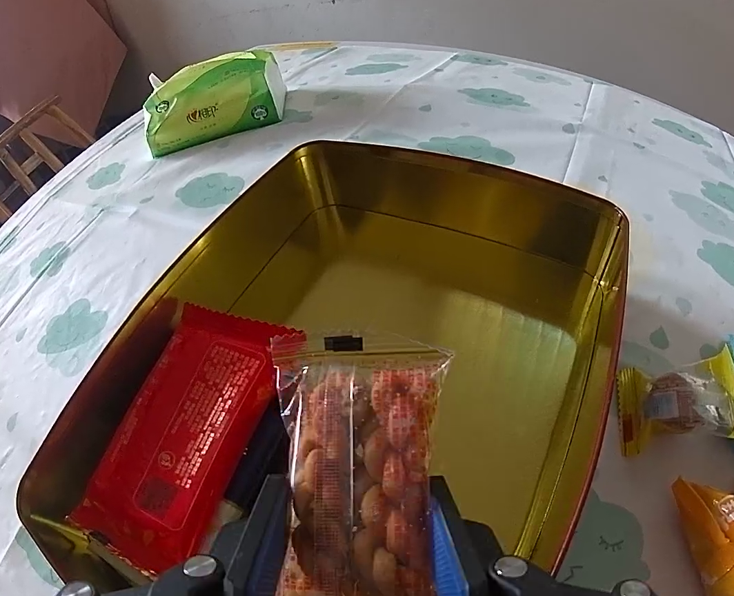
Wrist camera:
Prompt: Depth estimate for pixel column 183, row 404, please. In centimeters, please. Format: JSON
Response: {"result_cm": 14.8}

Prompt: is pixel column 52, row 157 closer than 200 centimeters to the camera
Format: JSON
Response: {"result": true}

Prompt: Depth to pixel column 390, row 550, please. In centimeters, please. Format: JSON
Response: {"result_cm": 9.5}

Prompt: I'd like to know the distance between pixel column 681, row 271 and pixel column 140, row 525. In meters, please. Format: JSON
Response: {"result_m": 0.301}

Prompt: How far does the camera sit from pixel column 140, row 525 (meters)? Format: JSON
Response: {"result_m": 0.119}

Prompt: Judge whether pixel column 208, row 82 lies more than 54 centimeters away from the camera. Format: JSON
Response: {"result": false}

